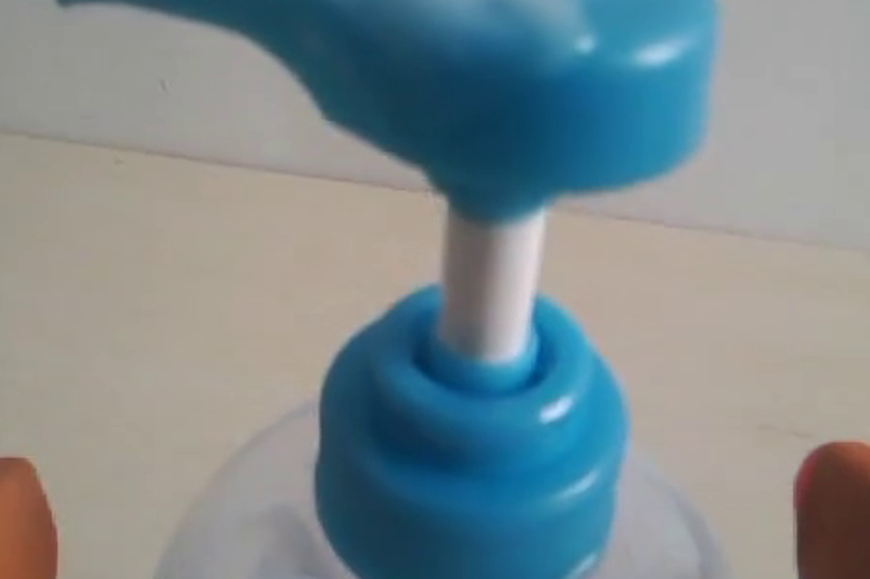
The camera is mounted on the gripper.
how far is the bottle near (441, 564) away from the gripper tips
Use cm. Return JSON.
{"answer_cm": 2.2}
